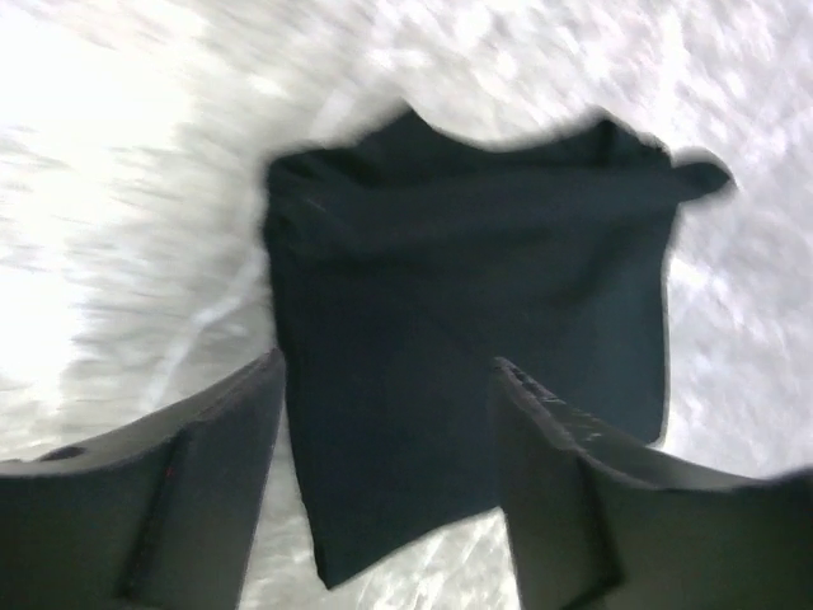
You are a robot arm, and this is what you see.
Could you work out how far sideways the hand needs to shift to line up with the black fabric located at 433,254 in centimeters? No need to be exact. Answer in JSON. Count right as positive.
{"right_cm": 2}
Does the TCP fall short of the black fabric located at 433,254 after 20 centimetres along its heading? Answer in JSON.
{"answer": false}
